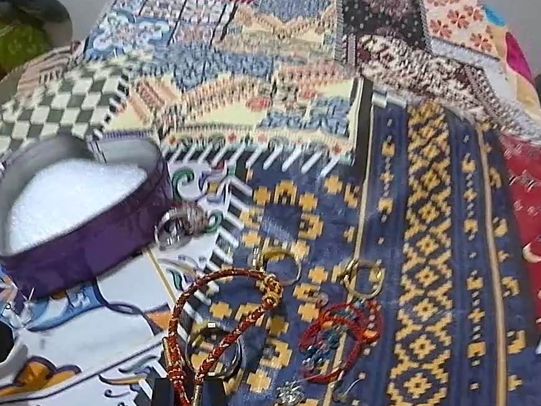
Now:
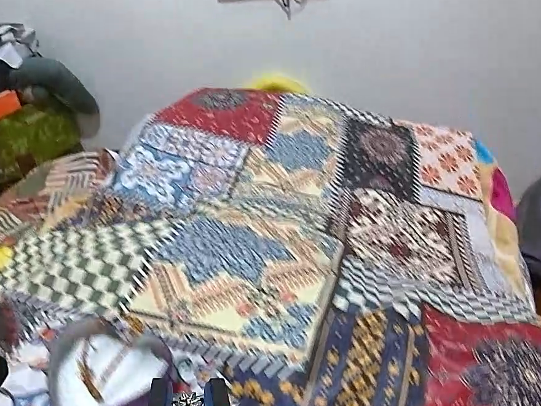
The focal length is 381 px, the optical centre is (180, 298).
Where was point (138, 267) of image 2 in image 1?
[114, 88]
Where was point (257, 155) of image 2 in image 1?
[246, 10]
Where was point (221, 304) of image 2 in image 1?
[226, 101]
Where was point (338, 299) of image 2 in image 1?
[376, 98]
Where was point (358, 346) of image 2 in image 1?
[417, 139]
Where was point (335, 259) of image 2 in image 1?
[357, 75]
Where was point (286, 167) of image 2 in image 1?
[279, 17]
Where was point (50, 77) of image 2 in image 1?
out of view
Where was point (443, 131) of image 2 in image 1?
out of view
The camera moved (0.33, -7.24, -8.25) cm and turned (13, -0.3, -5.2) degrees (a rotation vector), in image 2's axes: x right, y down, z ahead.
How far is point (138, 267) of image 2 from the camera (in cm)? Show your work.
In image 1: (114, 88)
Lens distortion: too large to triangulate
Depth ≈ 37.1 cm
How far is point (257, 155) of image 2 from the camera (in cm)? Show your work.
In image 1: (246, 10)
Lens distortion: too large to triangulate
Depth ≈ 64.5 cm
